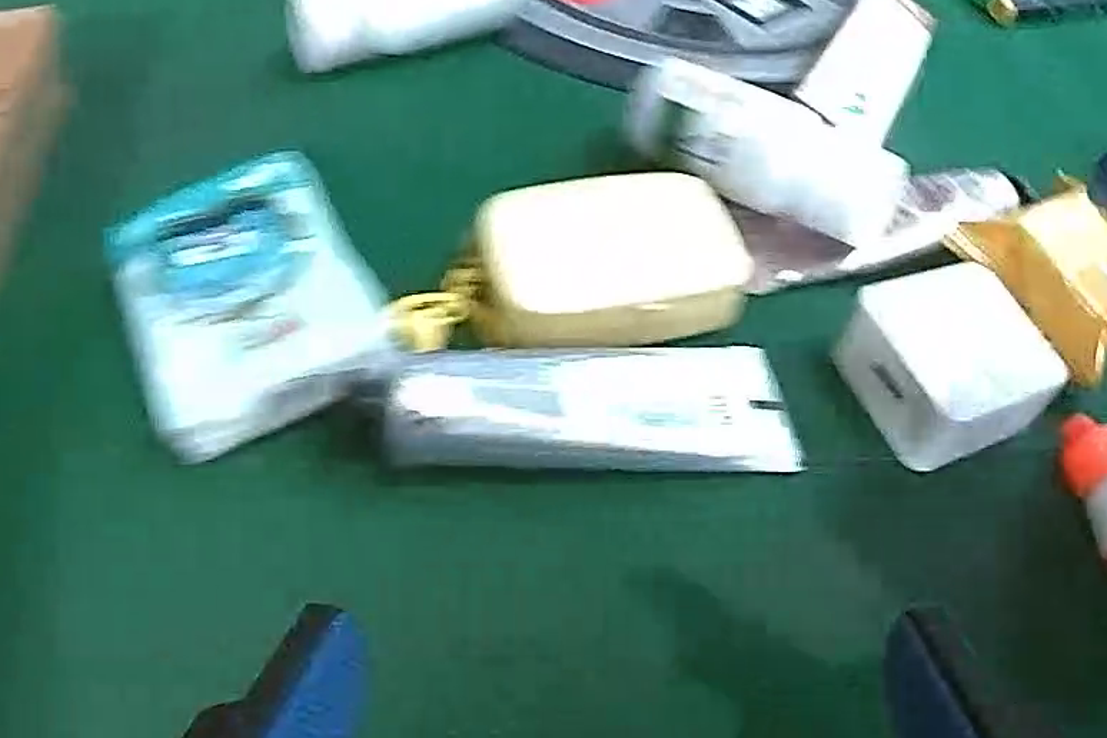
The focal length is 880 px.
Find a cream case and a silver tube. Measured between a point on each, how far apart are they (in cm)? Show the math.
Cream case: pixel (609, 259), depth ≈ 22.1 cm
Silver tube: pixel (587, 406), depth ≈ 19.8 cm
Gap across the image ≈ 3.7 cm
Depth gap = 22.1 - 19.8 = 2.3 cm
Distance = √(gap across the image² + depth gap²) = √(3.7² + 2.3²) = 4.4 cm
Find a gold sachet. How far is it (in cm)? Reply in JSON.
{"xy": [1074, 271], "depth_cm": 24.4}
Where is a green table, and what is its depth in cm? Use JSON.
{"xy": [485, 638], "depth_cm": 17.7}
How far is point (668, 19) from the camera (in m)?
0.335
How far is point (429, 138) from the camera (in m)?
0.269
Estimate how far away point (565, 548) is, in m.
0.193
